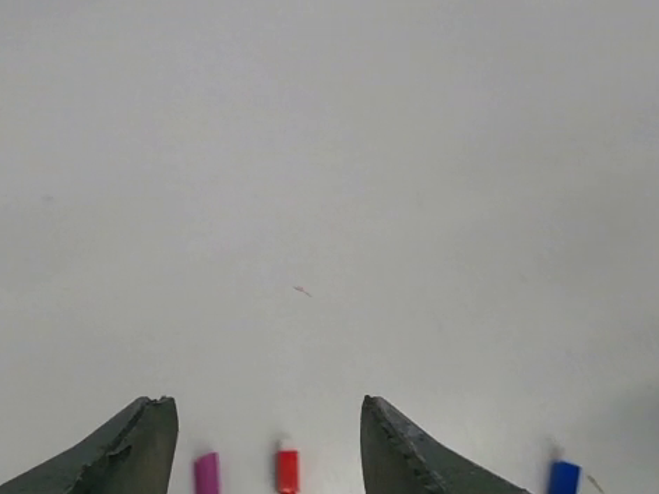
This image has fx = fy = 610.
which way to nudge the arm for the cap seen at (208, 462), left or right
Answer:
The cap seen at (208, 462)? left.
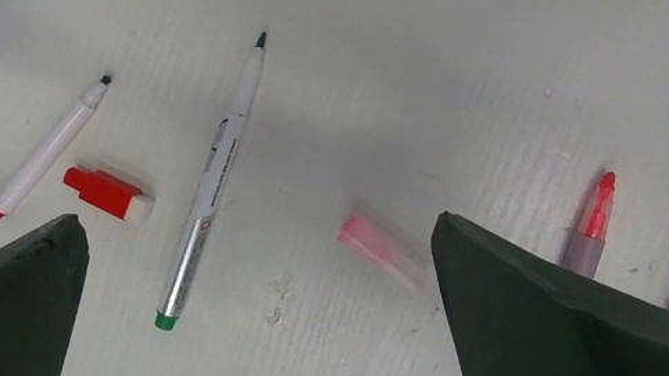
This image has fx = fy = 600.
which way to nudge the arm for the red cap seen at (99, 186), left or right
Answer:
The red cap seen at (99, 186)? left.
